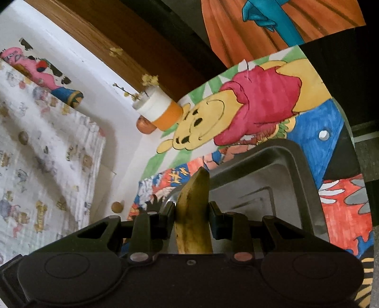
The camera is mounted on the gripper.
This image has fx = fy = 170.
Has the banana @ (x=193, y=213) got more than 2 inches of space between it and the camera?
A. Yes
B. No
A. Yes
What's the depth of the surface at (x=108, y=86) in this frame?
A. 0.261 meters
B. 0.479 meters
B. 0.479 meters
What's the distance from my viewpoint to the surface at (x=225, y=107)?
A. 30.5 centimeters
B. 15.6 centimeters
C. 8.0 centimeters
A. 30.5 centimeters
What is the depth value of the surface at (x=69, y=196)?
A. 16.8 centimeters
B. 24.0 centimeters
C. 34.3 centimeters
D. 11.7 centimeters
C. 34.3 centimeters
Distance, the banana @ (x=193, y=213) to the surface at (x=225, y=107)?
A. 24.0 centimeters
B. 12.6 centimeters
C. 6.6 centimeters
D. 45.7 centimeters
A. 24.0 centimeters
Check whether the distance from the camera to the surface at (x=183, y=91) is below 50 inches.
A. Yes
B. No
A. Yes
